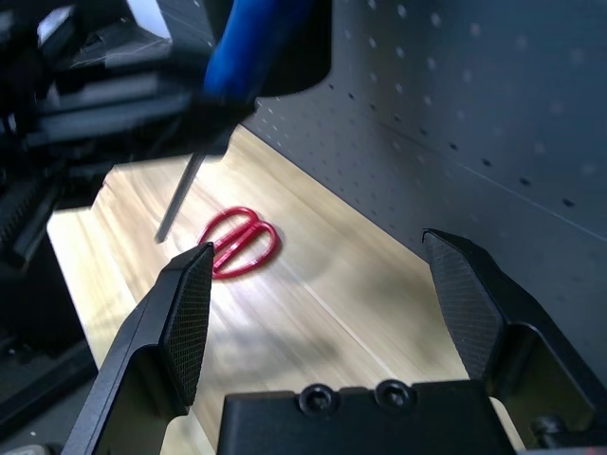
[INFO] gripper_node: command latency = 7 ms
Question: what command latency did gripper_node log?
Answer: It logged a command latency of 7 ms.

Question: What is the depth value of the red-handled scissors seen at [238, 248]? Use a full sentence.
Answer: Looking through the camera, the red-handled scissors seen at [238, 248] are about 361 mm away.

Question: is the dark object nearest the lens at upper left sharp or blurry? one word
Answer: Blurry

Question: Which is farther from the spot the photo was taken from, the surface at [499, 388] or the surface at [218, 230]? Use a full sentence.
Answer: Out of the surface at [499, 388] and the surface at [218, 230], the one further from the camera is the surface at [218, 230].

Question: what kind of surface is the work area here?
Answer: light wooden tabletop

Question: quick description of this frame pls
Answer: A wrist or gripper camera looks past black gripper jaws at red-handled scissors on a table, with a dark perforated panel behind and a blurry black and blue object close to the lens.

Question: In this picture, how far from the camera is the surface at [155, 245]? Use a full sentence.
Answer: As far as I can tell, the surface at [155, 245] is 386 mm from the camera.

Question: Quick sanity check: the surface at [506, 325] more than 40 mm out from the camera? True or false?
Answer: true

